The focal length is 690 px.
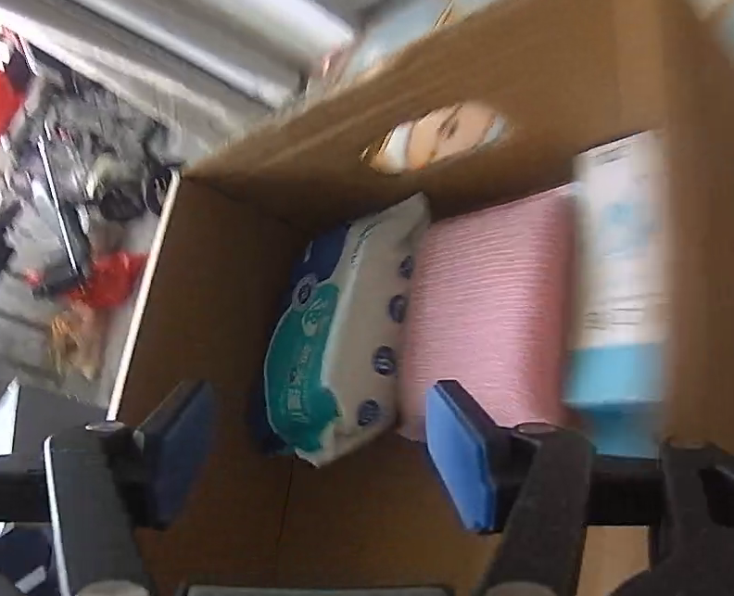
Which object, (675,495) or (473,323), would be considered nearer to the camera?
(675,495)

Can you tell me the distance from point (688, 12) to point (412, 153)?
0.519 ft

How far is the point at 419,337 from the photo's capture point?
12.23 inches

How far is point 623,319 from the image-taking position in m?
0.237

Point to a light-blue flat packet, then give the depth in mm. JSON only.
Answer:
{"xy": [618, 290], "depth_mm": 244}

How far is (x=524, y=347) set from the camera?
26.4 centimetres

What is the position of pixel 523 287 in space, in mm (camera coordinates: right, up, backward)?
(63, 4, -276)

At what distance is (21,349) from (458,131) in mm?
2248

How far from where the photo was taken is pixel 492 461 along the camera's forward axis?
9.6cm

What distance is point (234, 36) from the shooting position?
1.490 meters

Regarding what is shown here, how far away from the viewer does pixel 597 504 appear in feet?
0.288

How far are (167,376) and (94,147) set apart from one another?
1.484 m

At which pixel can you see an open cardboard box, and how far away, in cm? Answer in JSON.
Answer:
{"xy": [715, 188], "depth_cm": 17.7}

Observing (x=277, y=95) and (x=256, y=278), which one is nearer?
(x=256, y=278)

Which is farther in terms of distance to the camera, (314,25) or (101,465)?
(314,25)

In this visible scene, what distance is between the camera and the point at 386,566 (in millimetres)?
323

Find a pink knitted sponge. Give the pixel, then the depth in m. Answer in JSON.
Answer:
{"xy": [493, 309], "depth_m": 0.283}

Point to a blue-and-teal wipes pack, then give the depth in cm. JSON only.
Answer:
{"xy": [340, 318], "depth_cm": 31.7}

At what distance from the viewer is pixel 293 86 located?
158.0 cm

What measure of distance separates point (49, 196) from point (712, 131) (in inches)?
66.01

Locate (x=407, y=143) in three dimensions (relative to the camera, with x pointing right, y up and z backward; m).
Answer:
(0.019, 0.072, -0.321)
